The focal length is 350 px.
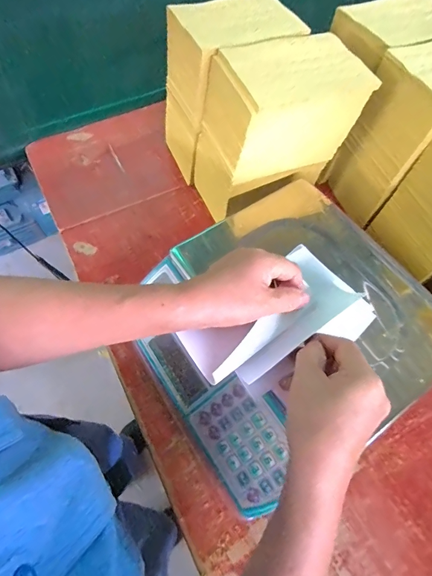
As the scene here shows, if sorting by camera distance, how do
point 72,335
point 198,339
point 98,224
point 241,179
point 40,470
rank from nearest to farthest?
point 40,470 → point 72,335 → point 198,339 → point 241,179 → point 98,224

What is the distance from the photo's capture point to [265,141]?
1.396 feet

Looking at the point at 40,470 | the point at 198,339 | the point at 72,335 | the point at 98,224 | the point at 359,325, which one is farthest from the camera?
the point at 98,224

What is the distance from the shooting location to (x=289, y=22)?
463 mm

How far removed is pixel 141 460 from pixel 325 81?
3.967 ft

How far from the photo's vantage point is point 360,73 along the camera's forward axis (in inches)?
16.24

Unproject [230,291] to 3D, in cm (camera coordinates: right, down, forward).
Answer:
(1.2, 0.2, 29.7)

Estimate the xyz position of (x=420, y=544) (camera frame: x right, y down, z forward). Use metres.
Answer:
(0.224, 0.280, 0.390)

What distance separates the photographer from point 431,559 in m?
0.385

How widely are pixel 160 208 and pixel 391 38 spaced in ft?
1.301

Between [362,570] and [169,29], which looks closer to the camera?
[362,570]

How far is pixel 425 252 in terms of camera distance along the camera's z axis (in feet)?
1.524

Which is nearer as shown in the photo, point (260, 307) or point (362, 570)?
point (260, 307)

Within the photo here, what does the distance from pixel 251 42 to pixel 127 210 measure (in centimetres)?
30.8

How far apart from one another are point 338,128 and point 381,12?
0.603 feet

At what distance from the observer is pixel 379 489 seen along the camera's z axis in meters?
0.412

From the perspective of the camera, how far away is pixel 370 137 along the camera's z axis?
491 millimetres

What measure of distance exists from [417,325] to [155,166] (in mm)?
499

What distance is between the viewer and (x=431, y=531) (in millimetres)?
395

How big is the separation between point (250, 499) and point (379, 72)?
0.532 m

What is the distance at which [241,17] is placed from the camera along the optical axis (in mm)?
463

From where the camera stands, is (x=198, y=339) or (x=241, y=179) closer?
(x=198, y=339)

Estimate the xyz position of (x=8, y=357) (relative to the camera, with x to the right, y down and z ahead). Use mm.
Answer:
(-178, 60, 297)
